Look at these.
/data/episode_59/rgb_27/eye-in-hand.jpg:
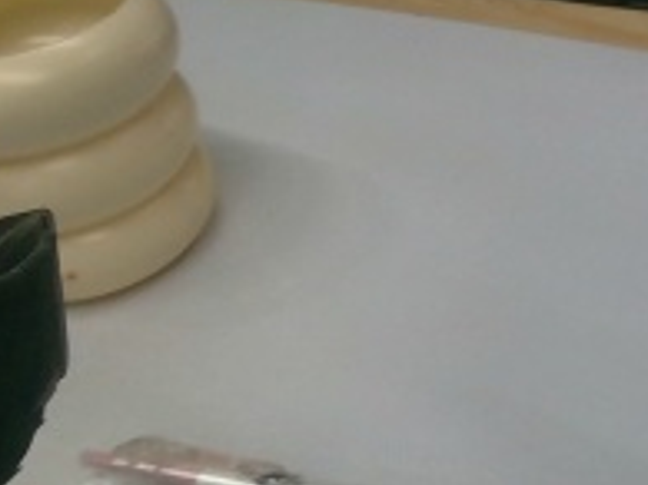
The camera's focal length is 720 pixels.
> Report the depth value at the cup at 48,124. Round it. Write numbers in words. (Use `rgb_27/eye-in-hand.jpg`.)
Nine inches
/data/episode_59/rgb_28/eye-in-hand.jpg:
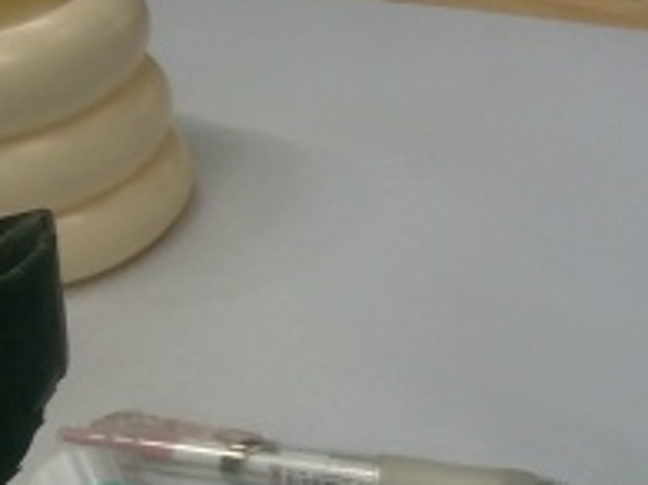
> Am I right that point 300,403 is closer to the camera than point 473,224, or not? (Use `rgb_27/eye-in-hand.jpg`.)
Yes
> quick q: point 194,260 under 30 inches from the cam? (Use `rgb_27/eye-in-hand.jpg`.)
Yes
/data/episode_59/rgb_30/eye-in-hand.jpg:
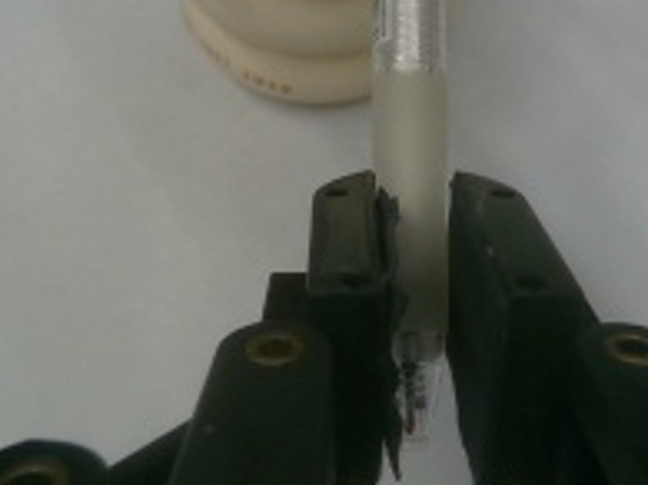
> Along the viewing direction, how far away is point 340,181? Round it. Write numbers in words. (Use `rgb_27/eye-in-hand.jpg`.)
Thirteen inches
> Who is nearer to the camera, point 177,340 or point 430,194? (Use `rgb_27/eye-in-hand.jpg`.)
Point 177,340
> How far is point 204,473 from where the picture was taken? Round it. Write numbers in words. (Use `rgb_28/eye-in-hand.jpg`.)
Eight inches
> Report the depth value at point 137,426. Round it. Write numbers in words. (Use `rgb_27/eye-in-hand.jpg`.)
Nine inches
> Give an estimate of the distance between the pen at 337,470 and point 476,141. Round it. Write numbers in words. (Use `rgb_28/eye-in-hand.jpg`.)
Seven inches
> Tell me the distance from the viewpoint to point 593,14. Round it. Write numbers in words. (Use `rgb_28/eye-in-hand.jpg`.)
Seventeen inches
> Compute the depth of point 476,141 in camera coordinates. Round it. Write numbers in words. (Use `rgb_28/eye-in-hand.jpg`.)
Twelve inches
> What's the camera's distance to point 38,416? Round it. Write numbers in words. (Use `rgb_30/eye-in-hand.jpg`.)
Nine inches
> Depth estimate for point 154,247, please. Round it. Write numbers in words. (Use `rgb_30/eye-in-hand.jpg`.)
Ten inches
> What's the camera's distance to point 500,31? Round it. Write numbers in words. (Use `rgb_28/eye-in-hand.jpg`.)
Sixteen inches
